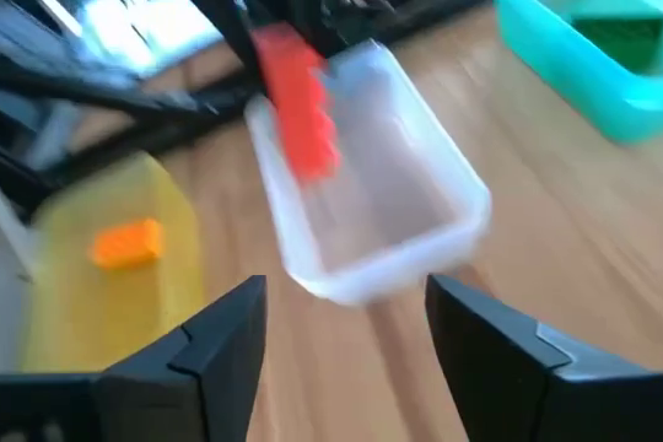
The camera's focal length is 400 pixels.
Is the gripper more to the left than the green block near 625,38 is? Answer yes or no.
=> Yes
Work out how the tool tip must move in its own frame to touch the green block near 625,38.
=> Right by 24.2 cm, up by 8.3 cm, forward by 25.6 cm
